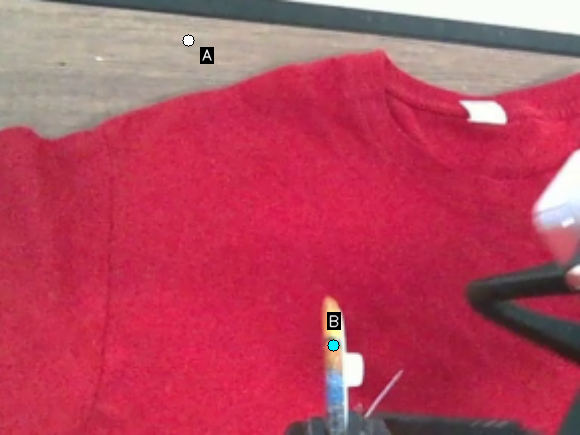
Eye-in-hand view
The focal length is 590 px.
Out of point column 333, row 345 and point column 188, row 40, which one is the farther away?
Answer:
point column 188, row 40
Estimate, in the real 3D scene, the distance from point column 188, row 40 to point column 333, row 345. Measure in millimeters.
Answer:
309
